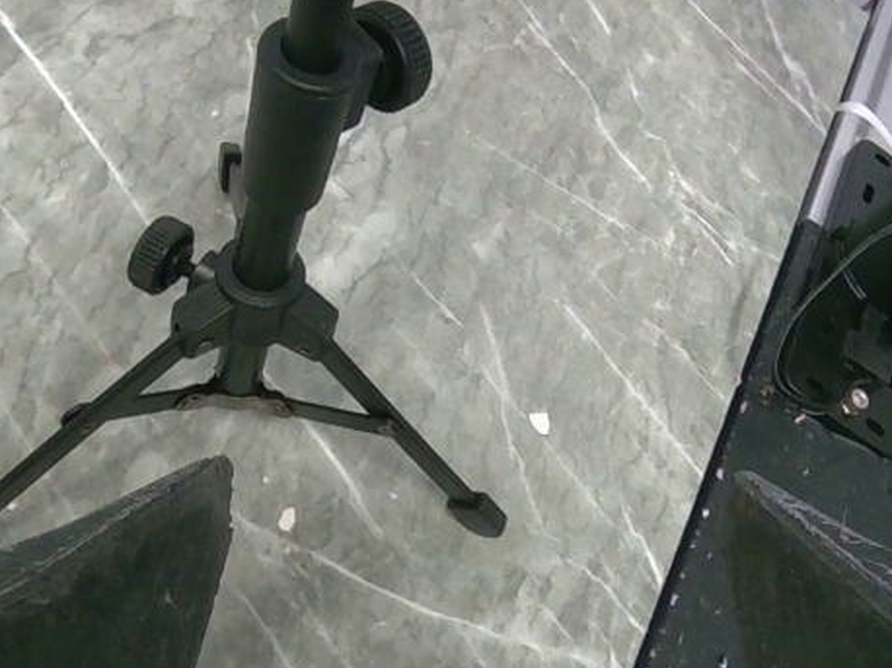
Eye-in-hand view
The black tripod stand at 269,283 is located nine centimetres from the end effector's fingertips.
